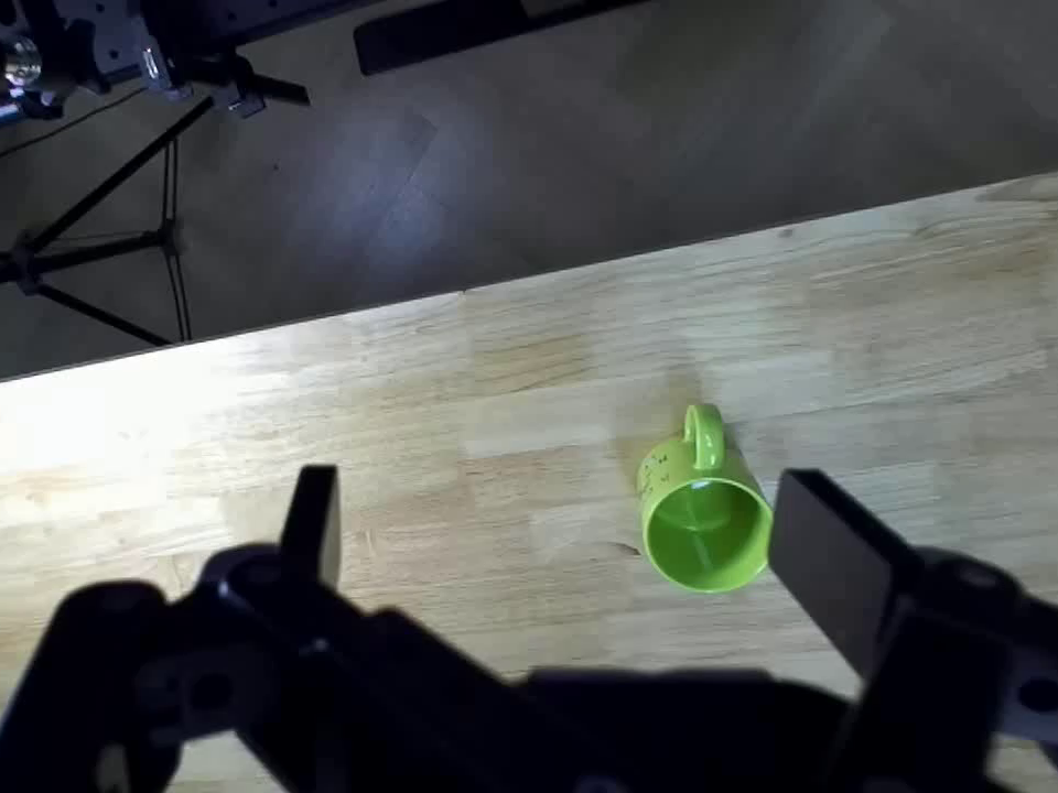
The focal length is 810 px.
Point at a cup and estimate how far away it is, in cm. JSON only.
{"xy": [698, 529], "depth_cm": 62.5}
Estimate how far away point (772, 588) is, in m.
0.645
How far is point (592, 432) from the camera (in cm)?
63.8
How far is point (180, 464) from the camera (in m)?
0.726
